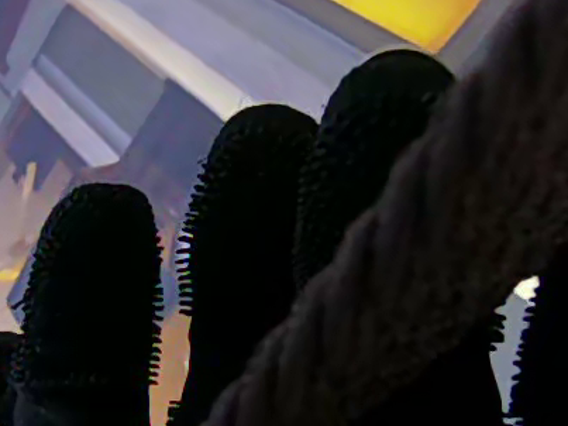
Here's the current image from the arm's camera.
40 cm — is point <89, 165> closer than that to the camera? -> No.
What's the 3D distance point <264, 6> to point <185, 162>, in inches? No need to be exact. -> 5 in.
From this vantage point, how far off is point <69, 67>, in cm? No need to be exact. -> 75 cm.
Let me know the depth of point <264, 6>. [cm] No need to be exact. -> 62 cm.
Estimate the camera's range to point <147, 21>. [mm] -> 695 mm.
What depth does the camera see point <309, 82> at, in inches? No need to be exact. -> 22 in.
